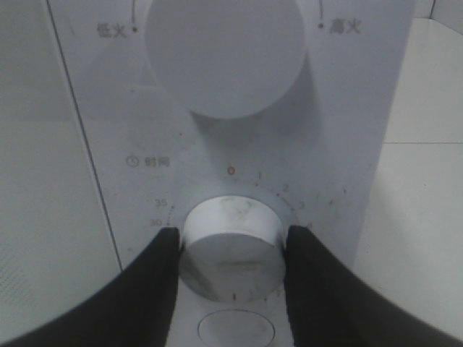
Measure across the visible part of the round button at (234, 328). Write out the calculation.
True size ≈ 3.5 cm
Opposite edges: (197, 328), (274, 328)
Size in pixels = 274 - 197 = 77 px
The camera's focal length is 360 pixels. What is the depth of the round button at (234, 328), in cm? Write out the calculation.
Distance from the camera = focal length × true size / size in pixels = 360 × 3.5 / 77 = 16.4 cm
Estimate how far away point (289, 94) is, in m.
0.105
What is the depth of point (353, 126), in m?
0.111
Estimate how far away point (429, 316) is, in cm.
22.4
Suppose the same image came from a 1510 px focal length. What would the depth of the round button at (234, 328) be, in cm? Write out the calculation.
Distance from the camera = focal length × true size / size in pixels = 1510 × 3.5 / 77 = 68.6 cm
